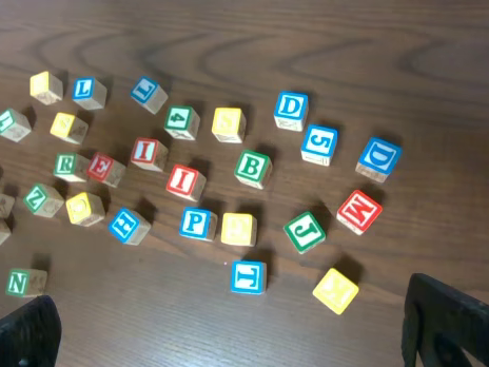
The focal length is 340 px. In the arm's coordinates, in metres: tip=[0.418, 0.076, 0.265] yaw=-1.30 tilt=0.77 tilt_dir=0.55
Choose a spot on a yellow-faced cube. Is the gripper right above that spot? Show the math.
Yellow-faced cube: pixel (238, 226)
Where the gripper would land: (289, 300)
Error right in the picture ≈ -0.044 m
Error up in the picture ≈ 0.072 m
Picture right, in the arm's axes = (cos(yaw), sin(yaw)) = (cos(-1.30), sin(-1.30)) = (0.267, -0.964)
Picture up, in the arm's axes = (-sin(yaw), cos(yaw)) = (0.964, 0.267)
Move = error right · picture right + error up · picture up = -0.044 · (0.267, -0.964) + 0.072 · (0.964, 0.267) = (0.058, 0.062) m
New position = tip + move = (0.418, 0.076) + (0.058, 0.062) = (0.476, 0.138) m
Distance to move = √(0.058² + 0.062²) = 0.085 m
Lined up (within 0.02 m)? 0.085 ≥ 0.02, so no
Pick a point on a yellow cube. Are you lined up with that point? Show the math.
Yellow cube: pixel (336, 290)
Where the gripper would land: (289, 300)
Error right in the picture ≈ 0.045 m
Error up in the picture ≈ 0.009 m
Picture right, in the arm's axes = (cos(yaw), sin(yaw)) = (cos(-1.30), sin(-1.30)) = (0.267, -0.964)
Picture up, in the arm's axes = (-sin(yaw), cos(yaw)) = (0.964, 0.267)
Move = error right · picture right + error up · picture up = 0.045 · (0.267, -0.964) + 0.009 · (0.964, 0.267) = (0.021, -0.041) m
New position = tip + move = (0.418, 0.076) + (0.021, -0.041) = (0.439, 0.035) m
Distance to move = √(0.021² + (-0.041)²) = 0.046 m
Lined up (within 0.02 m)? 0.046 ≥ 0.02, so no
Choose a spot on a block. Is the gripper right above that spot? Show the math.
Block: pixel (378, 158)
Where the gripper would land: (289, 300)
Error right in the picture ≈ 0.093 m
Error up in the picture ≈ 0.129 m
Picture right, in the arm's axes = (cos(yaw), sin(yaw)) = (cos(-1.30), sin(-1.30)) = (0.267, -0.964)
Picture up, in the arm's axes = (-sin(yaw), cos(yaw)) = (0.964, 0.267)
Move = error right · picture right + error up · picture up = 0.093 · (0.267, -0.964) + 0.129 · (0.964, 0.267) = (0.149, -0.055) m
New position = tip + move = (0.418, 0.076) + (0.149, -0.055) = (0.567, 0.021) m
Distance to move = √(0.149² + (-0.055)²) = 0.159 m
Lined up (within 0.02 m)? 0.159 ≥ 0.02, so no
